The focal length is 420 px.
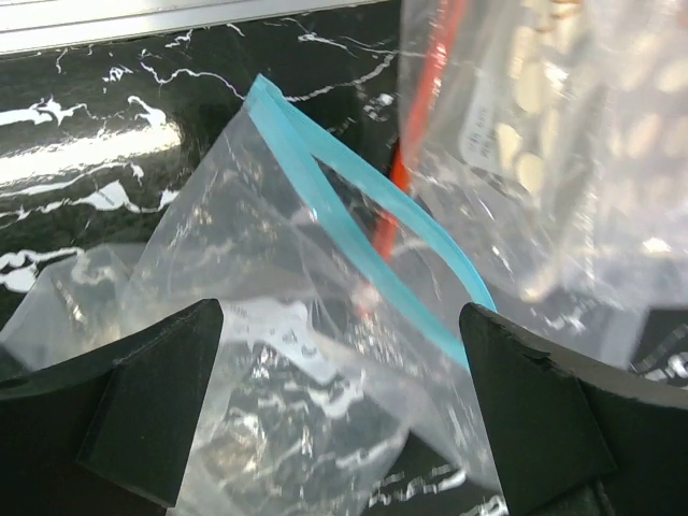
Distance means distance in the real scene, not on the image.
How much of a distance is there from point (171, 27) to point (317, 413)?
0.246 m

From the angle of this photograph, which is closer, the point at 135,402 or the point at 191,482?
the point at 135,402

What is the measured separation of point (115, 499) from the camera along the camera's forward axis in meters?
0.085

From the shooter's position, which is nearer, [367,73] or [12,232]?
[12,232]

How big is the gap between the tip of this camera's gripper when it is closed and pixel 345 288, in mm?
123

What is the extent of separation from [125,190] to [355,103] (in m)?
0.139

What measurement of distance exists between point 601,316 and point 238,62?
333 millimetres

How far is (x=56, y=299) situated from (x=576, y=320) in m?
0.363

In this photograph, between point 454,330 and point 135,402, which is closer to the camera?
point 135,402

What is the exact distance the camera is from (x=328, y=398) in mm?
285

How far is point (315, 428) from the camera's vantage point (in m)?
0.286

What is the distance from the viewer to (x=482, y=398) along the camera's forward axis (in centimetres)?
12.4

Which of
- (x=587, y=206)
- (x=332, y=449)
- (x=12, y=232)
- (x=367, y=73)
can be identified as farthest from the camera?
(x=332, y=449)

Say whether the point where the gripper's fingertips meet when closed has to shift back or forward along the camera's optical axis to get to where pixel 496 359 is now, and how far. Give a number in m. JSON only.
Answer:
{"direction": "back", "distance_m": 0.035}

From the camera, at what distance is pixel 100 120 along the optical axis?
214 mm

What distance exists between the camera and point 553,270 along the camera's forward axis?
0.940 ft

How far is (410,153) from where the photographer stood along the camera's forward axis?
254mm

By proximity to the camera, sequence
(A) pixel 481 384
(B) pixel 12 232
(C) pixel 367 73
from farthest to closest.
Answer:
(C) pixel 367 73 > (B) pixel 12 232 > (A) pixel 481 384

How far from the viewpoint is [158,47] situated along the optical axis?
21.5 cm

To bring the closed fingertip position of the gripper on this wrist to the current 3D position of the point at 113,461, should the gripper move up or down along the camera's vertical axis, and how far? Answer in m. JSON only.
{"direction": "down", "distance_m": 0.020}

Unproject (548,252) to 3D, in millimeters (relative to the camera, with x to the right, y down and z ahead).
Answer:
(137, -7, 282)

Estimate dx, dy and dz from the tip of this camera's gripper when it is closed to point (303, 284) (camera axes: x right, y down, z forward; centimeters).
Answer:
(-2.4, -0.5, 11.4)

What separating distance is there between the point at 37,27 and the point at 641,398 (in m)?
0.271

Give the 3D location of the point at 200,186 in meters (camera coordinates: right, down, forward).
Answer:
(-0.081, -0.042, 0.234)

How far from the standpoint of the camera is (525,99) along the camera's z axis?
0.241 meters

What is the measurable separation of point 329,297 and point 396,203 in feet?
0.254

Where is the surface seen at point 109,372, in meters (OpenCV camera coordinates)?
(-0.047, 0.022, 0.082)
